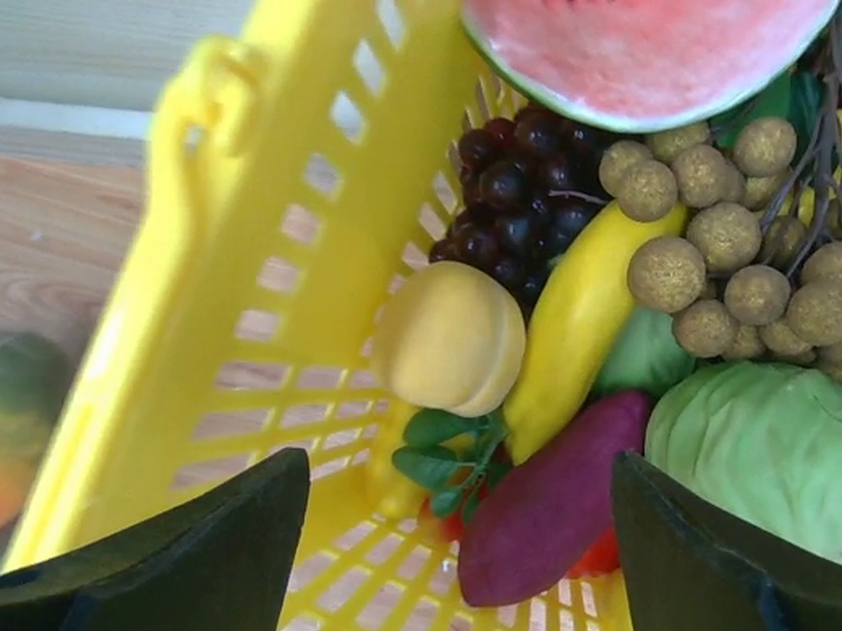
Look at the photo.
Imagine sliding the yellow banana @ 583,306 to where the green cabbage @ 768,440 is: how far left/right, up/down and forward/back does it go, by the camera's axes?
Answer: Right 0.057 m / down 0.050 m / back 0.037 m.
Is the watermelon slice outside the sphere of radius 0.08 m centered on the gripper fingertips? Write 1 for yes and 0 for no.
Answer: 1
